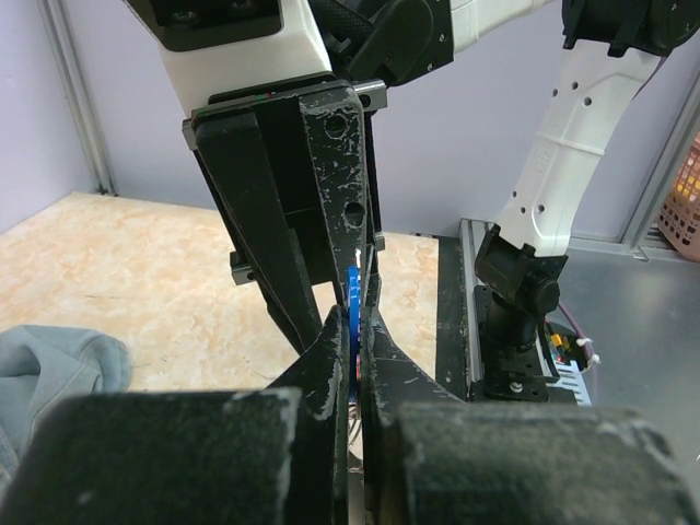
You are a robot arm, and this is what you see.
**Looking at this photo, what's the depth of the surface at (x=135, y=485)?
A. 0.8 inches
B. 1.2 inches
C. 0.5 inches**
B. 1.2 inches

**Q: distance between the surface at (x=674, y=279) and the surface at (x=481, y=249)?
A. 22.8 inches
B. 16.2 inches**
B. 16.2 inches

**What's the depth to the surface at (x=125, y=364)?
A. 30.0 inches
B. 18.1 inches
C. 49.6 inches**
B. 18.1 inches

